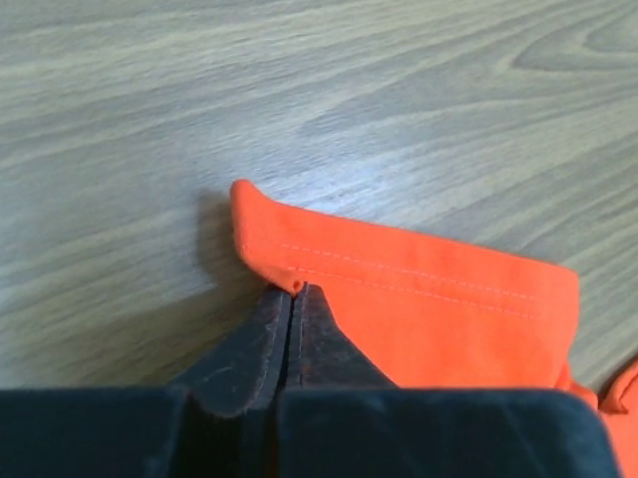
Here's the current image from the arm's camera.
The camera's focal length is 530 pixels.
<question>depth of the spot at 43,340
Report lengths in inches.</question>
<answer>5.1 in</answer>
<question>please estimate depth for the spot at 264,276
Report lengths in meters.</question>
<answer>0.148 m</answer>
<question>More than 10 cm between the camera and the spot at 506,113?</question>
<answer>yes</answer>
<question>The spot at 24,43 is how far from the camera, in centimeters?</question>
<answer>12.9 cm</answer>
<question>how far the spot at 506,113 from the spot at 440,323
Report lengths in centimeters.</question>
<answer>8.7 cm</answer>
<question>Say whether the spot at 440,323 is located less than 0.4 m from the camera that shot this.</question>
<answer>yes</answer>
